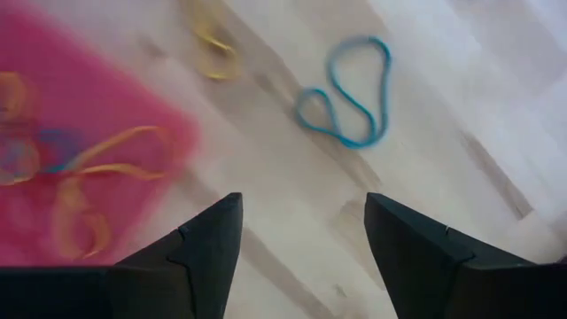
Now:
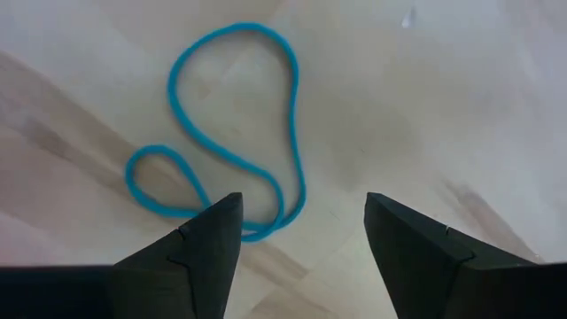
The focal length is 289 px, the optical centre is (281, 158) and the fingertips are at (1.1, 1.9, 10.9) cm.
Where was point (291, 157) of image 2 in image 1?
[381, 103]
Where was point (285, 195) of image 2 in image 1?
[375, 124]
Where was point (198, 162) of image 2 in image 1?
[335, 101]
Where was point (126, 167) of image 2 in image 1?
[297, 100]
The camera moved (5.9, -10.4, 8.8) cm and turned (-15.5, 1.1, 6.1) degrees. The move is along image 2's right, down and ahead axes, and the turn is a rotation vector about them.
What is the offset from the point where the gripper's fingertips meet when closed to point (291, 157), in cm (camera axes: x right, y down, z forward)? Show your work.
In image 1: (381, 103)
Lens distortion: small
Without the rotation = (381, 103) rotated by (15.5, -1.1, -6.1) degrees = (373, 5)
Shift in y = 5 - 157 = -152 px
Pixels from centre = 5 - 158 = -153 px
Depth = (focal length * move down - pixels from centre * move ahead) / shift = (289 * (-10.4) - (-153) * 8.8) / (-152) = (-3005.6 - (-1346.4)) / (-152) = -1659.2 / (-152) = 10.9 cm
Right of the camera = (x - centre x) * depth / focal length = (291 - 281) * 10.9 / 289 = 0.4 cm
Down from the camera = (y - centre y) * depth / focal length = (157 - 158) * 10.9 / 289 = 0.0 cm
From the fingertips = (right, down, depth) - fingertips = (0.4, 0.0, 10.9) - (1.1, 1.9, 10.9) = (-0.7, -1.9, 0.0) cm
Between the fingers? maybe
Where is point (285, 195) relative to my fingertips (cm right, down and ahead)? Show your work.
In image 1: (375, 124)
Lens distortion: small
Without the rotation = (375, 124) rotated by (15.5, -1.1, -6.1) degrees = (367, 30)
Shift in y = 30 - 195 = -165 px
Pixels from centre = 30 - 158 = -128 px
Depth = (focal length * move down - pixels from centre * move ahead) / shift = (289 * (-10.4) - (-128) * 8.8) / (-165) = (-3005.6 - (-1126.4)) / (-165) = -1879.2 / (-165) = 11.4 cm
Right of the camera = (x - centre x) * depth / focal length = (285 - 281) * 11.4 / 289 = 0.2 cm
Down from the camera = (y - centre y) * depth / focal length = (195 - 158) * 11.4 / 289 = 1.5 cm
From the fingertips = (right, down, depth) - fingertips = (0.2, 1.5, 11.4) - (1.1, 1.9, 10.9) = (-0.9, -0.4, 0.5) cm
Between the fingers? maybe
